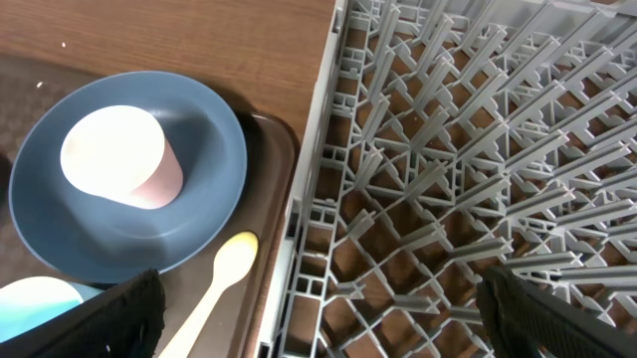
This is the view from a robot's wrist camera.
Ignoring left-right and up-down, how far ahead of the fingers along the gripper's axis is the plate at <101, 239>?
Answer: It's 0.178 meters.
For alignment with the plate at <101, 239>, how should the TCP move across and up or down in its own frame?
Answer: Shift 0.204 meters to the left and 0.108 meters down.
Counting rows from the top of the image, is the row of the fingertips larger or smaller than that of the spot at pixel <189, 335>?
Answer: The row number is smaller for the fingertips.
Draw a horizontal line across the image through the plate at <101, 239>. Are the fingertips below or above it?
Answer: In the image, the fingertips are below the plate at <101, 239>.
